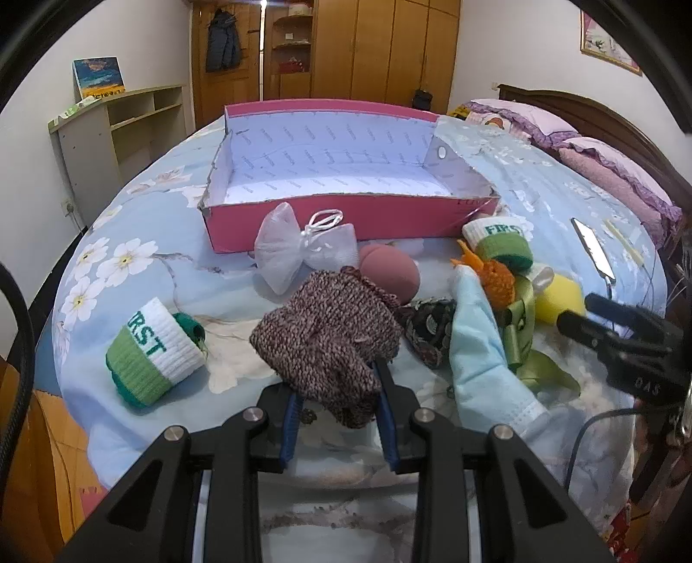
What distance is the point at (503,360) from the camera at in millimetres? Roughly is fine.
approx. 105 millimetres

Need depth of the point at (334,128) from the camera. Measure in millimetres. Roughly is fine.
approx. 287 millimetres

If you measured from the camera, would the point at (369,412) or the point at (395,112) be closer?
the point at (369,412)

